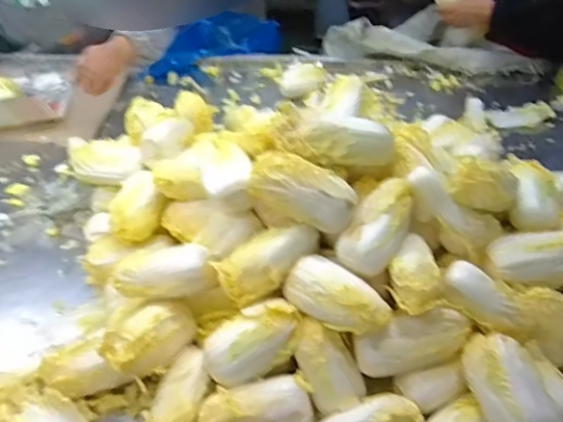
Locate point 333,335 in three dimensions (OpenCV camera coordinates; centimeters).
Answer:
(6.7, 16.2, 70.2)

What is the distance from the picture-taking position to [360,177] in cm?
80.9

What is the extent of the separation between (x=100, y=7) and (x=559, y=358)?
1.313m

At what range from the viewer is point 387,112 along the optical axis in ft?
4.007

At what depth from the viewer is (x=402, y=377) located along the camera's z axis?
2.262ft

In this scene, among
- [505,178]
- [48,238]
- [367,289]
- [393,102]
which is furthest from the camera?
[393,102]

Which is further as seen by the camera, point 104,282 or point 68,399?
point 104,282

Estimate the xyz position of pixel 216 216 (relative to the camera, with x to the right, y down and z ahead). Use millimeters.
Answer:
(-95, 8, 800)

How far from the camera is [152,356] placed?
672mm

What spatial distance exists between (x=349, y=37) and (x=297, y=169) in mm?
804

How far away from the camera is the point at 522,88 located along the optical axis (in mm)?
1330

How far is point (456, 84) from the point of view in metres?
1.327

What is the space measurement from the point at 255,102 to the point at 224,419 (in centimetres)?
83.3

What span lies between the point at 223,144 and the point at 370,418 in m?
0.428

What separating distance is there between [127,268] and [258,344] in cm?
21.9

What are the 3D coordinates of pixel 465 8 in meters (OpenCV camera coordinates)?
(0.442, -0.489, 1.287)

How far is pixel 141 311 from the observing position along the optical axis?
0.706m

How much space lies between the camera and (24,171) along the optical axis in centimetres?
110.8

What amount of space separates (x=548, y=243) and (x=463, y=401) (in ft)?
0.783

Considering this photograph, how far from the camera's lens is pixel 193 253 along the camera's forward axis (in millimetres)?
735

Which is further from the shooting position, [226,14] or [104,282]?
[226,14]

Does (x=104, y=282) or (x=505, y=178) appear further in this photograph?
(x=104, y=282)

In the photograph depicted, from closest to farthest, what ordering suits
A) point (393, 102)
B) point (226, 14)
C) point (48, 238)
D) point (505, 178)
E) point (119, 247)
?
point (505, 178) < point (119, 247) < point (48, 238) < point (393, 102) < point (226, 14)
